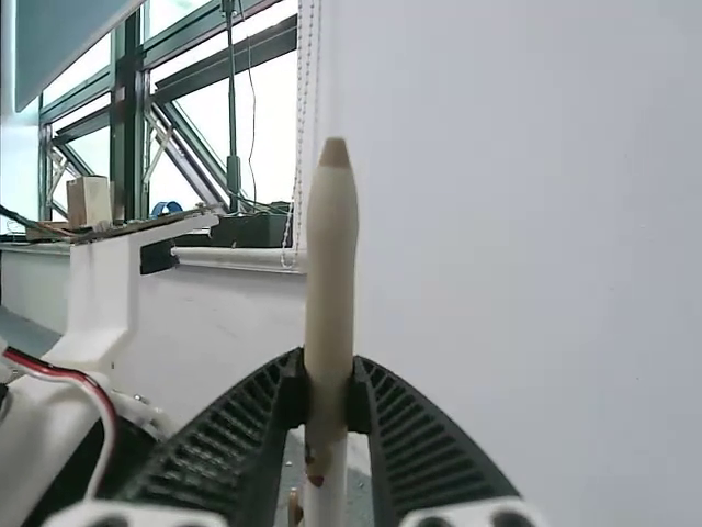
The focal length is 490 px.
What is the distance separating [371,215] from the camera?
0.59m

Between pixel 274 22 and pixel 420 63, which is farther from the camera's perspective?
pixel 274 22

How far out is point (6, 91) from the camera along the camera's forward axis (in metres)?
2.10

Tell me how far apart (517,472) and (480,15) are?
1.440 ft

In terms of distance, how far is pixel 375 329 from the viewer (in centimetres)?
58.1

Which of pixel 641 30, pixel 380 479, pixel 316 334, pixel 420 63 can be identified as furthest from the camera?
pixel 420 63

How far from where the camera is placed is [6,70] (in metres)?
2.06

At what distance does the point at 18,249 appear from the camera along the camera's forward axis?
1.64 meters

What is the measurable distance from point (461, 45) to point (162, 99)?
3.743 feet

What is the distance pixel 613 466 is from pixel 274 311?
18.24 inches

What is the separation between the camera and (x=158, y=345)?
38.27 inches

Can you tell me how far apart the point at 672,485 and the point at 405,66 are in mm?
466

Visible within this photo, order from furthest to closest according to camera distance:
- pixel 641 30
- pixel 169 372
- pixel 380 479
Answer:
pixel 169 372
pixel 641 30
pixel 380 479

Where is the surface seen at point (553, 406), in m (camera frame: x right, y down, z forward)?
(0.170, 0.126, 0.439)

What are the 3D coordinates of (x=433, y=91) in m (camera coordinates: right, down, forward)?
(0.077, -0.183, 0.526)

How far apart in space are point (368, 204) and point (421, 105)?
12.7 cm

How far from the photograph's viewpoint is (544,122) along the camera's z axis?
1.457 ft

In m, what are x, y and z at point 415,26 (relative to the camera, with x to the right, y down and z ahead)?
(0.059, -0.259, 0.542)

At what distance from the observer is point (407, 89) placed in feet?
1.80

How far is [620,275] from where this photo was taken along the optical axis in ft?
1.32

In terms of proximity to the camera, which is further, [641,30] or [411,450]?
[641,30]

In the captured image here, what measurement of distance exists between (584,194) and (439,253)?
0.15 m

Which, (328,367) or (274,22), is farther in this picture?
(274,22)
